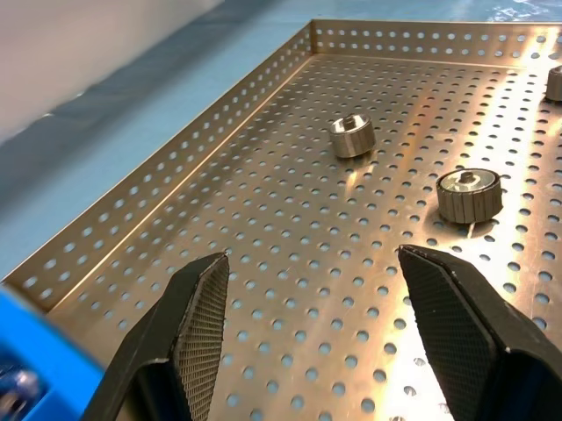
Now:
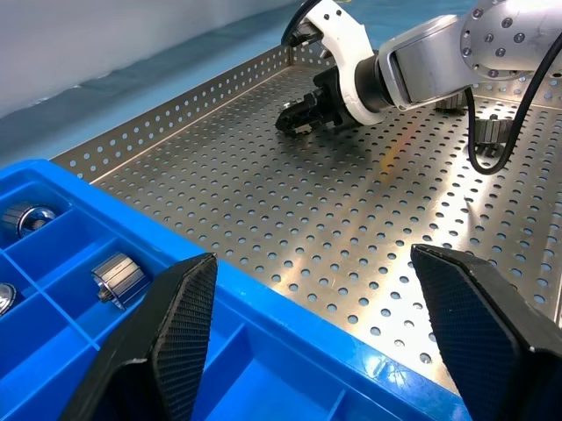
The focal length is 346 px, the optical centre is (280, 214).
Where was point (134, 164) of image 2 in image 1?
[139, 239]
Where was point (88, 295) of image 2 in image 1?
out of view
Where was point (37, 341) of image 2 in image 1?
out of view
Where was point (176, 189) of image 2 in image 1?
hidden
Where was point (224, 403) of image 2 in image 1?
out of view
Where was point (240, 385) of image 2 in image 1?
out of view
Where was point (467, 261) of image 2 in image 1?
on the gripper
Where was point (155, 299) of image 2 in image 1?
on the gripper
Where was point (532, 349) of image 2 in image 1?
on the gripper
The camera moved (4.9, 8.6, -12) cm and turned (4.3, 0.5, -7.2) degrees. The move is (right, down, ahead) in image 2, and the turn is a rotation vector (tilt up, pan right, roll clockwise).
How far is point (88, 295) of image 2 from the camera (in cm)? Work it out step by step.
In image 1: out of view, so can't triangulate
Depth ≈ 23.9 cm
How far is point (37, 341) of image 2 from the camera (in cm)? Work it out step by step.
In image 1: out of view, so can't triangulate
Depth ≈ 22.0 cm
